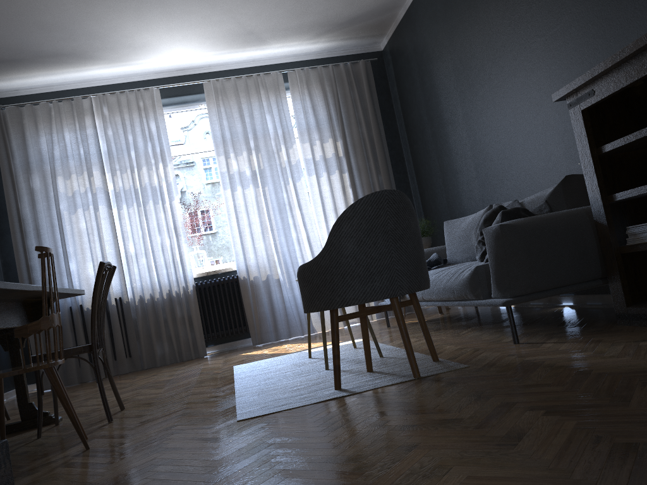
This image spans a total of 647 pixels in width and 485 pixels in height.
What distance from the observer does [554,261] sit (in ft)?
8.88

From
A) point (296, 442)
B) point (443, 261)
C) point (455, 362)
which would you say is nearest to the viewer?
point (296, 442)

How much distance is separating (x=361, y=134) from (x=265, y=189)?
1.22 m

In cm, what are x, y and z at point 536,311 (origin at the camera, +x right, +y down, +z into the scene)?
(148, 41, 390)

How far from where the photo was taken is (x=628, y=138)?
244 cm

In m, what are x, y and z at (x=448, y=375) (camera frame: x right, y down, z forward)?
(0.51, 0.51, 2.30)

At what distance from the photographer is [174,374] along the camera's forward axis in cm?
445

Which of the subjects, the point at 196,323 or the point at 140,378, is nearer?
the point at 140,378

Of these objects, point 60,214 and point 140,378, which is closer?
point 140,378

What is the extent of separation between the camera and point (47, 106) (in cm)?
553

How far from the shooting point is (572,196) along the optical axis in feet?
10.2

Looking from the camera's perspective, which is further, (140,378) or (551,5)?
(140,378)

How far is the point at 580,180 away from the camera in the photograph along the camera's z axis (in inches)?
122

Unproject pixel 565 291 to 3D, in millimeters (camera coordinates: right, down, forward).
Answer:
(1185, 196, 2740)

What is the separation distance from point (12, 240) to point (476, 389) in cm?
490

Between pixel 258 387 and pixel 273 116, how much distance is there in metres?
3.61

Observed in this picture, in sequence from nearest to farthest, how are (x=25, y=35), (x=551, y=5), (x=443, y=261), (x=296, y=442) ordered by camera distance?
1. (x=296, y=442)
2. (x=551, y=5)
3. (x=443, y=261)
4. (x=25, y=35)

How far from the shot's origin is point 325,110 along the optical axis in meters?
6.00

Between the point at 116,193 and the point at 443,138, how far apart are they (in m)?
3.21

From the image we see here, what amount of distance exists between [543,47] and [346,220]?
2.09 metres

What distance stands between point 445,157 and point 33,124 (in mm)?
3999

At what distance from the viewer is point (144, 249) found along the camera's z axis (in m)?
5.55

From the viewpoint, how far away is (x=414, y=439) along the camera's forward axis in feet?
5.03
